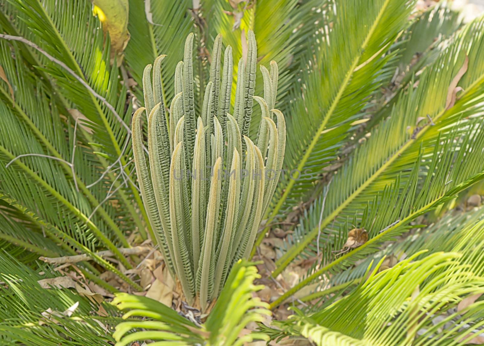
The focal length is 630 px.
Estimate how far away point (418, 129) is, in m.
0.965
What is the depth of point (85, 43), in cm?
93.5
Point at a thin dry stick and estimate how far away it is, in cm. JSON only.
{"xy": [88, 257], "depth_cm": 94.4}
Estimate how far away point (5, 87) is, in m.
0.952
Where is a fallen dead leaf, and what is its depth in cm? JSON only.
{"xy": [456, 81], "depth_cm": 93.4}
